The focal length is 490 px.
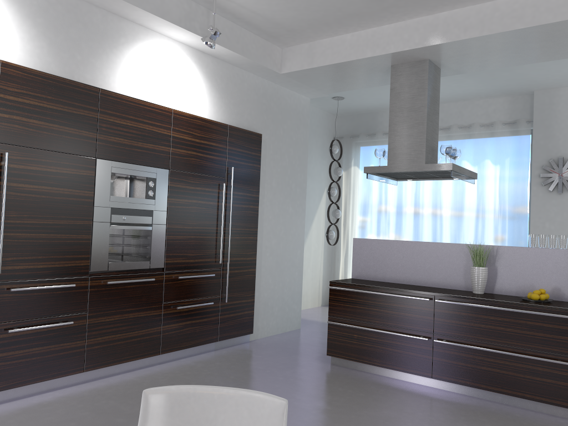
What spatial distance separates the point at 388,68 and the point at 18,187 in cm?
390

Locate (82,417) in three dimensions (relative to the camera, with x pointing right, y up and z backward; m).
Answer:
(-1.40, -1.42, -3.42)

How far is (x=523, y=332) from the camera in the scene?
397 cm

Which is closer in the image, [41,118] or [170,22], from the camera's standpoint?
[41,118]

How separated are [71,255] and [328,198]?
5.62m

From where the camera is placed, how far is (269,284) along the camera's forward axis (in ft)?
20.4

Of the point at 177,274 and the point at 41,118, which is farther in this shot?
the point at 177,274

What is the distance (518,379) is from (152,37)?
4418 millimetres

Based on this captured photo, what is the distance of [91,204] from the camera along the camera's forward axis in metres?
4.13

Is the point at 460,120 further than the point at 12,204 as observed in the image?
Yes

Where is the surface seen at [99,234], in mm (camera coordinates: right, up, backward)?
(-1578, -182, -4197)

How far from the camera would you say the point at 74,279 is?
4.02m

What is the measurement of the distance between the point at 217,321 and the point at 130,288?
124 centimetres

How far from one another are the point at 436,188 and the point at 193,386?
22.5ft

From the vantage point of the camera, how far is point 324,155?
8854 millimetres

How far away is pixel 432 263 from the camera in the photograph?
16.1ft

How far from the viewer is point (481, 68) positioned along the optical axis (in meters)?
5.34

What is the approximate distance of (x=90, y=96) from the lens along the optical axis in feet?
13.5

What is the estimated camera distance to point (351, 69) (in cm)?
557

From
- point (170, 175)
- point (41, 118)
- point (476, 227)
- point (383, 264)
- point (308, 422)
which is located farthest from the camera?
point (476, 227)

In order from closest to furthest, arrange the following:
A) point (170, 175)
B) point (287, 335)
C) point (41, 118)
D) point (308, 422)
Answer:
point (308, 422)
point (41, 118)
point (170, 175)
point (287, 335)

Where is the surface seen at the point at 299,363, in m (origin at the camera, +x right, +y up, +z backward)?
(0.16, -1.54, -5.05)

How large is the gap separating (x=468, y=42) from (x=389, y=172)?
148 cm
